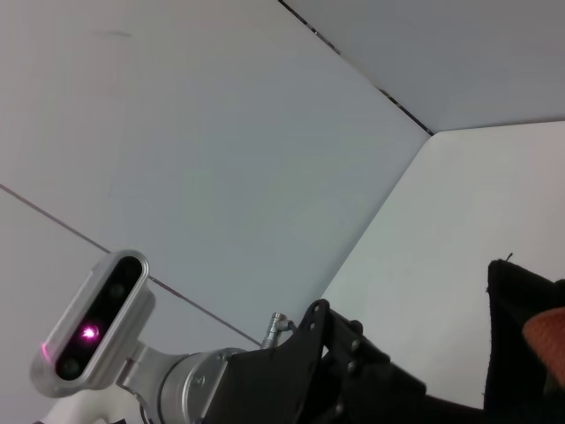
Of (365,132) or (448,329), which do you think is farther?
(365,132)

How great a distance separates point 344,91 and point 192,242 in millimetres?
304

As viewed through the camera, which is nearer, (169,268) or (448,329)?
(448,329)

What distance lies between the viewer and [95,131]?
677 mm

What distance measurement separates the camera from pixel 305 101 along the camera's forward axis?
0.754 m

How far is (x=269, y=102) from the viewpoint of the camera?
73.9 centimetres

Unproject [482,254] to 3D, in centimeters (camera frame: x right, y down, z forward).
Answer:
(19.3, 4.1, 53.6)

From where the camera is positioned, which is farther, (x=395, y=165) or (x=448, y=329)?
(x=395, y=165)

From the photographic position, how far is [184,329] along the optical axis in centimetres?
74.8

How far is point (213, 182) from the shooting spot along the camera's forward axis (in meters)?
0.731

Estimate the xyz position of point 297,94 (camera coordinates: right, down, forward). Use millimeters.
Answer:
(12, -167, 749)

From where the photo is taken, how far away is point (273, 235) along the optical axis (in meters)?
0.767

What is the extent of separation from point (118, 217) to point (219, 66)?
0.239m

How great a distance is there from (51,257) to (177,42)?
0.317 m

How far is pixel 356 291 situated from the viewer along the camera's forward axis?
0.696m

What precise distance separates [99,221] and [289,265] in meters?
0.268

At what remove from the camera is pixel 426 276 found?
58.9 cm
